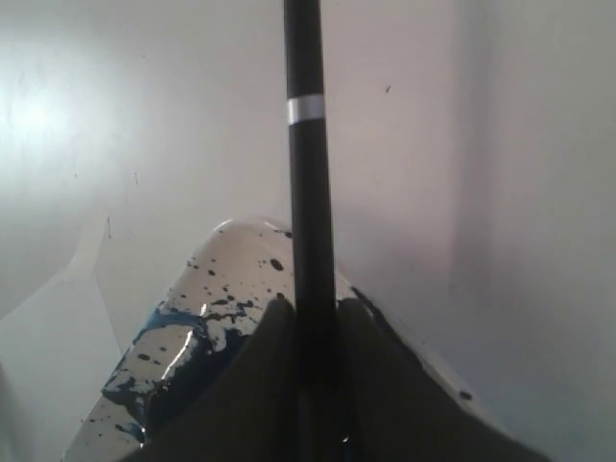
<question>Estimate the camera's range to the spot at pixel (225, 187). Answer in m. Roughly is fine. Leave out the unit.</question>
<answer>0.20</answer>
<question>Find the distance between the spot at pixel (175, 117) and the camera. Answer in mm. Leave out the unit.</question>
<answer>220</answer>
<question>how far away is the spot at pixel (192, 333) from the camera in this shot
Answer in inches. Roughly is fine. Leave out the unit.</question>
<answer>8</answer>
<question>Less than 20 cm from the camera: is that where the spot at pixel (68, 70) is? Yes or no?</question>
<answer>No.</answer>
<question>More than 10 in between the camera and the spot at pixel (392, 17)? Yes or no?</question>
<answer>No.</answer>
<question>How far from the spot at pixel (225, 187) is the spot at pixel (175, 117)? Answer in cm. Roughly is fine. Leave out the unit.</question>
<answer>4</answer>
